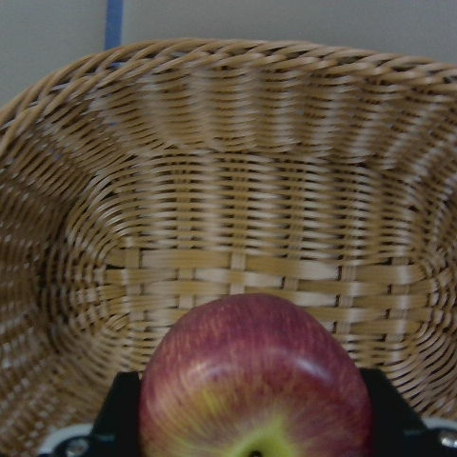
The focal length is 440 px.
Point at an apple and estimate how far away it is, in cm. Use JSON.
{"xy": [247, 378], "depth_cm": 12.6}
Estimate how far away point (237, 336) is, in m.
0.133
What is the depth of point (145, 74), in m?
0.211
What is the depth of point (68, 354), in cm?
25.6
